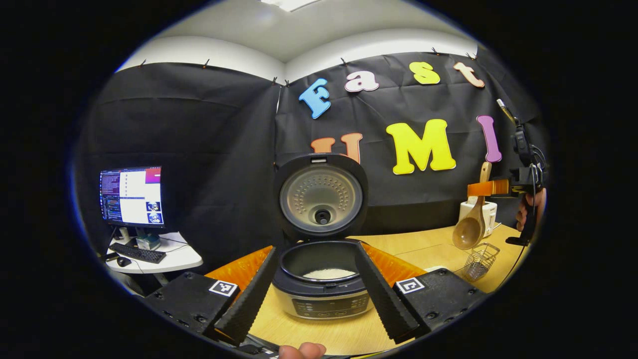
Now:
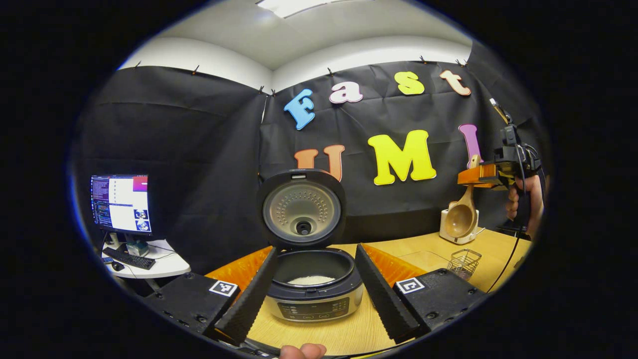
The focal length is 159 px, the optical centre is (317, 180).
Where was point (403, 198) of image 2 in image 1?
[423, 189]
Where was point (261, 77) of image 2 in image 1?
[273, 68]
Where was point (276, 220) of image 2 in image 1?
[294, 208]
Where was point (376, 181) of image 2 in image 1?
[395, 170]
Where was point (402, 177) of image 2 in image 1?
[422, 167]
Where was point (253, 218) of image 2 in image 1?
[269, 208]
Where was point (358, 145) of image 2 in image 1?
[376, 133]
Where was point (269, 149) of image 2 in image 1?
[285, 139]
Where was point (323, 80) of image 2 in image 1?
[337, 69]
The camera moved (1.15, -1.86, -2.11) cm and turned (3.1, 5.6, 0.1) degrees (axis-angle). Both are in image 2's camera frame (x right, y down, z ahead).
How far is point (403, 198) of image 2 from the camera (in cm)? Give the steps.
Same point in image 1: (423, 189)
Lens distortion: too large to triangulate
Depth ≈ 68.7 cm
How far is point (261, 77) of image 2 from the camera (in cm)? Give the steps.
Same point in image 1: (273, 68)
Lens distortion: too large to triangulate
Depth ≈ 141.1 cm
